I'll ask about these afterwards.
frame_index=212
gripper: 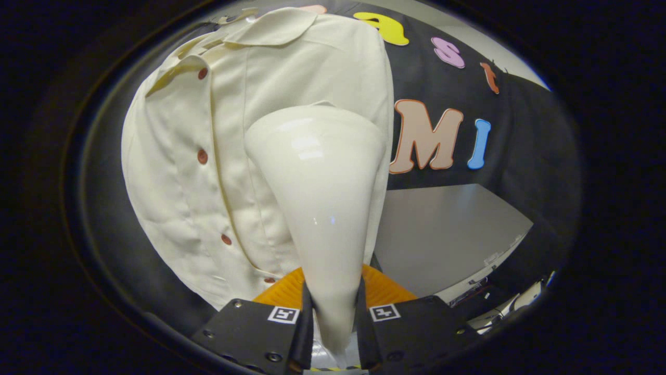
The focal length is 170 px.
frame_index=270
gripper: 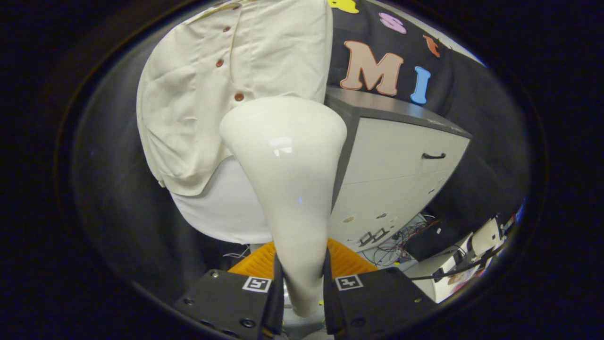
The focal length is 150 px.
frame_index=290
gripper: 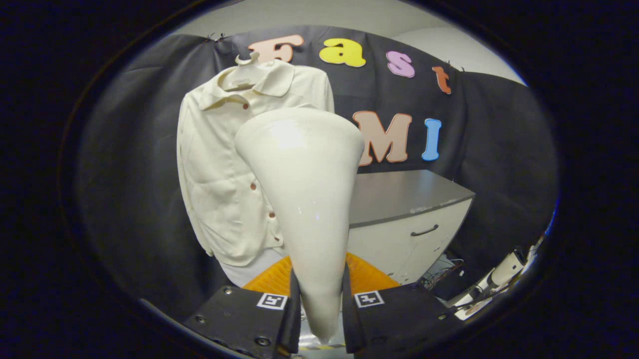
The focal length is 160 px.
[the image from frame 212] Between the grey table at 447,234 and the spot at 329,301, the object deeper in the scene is the grey table at 447,234.
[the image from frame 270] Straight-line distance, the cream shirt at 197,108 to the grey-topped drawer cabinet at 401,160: 0.360 m.
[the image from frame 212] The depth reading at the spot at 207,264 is 0.158 m.
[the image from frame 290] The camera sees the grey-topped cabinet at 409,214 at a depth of 0.340 m.
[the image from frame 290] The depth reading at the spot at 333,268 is 0.095 m.
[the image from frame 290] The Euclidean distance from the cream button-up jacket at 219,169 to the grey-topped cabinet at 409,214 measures 0.452 m.
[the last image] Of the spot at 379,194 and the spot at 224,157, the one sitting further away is the spot at 379,194.
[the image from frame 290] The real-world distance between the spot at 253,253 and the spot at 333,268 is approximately 0.365 m.
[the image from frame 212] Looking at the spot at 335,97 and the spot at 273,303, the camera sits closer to the spot at 273,303.
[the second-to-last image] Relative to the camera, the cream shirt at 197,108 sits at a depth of 0.167 m.
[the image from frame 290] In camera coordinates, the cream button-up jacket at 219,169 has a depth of 0.300 m.
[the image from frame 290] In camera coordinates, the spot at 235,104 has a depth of 0.258 m.
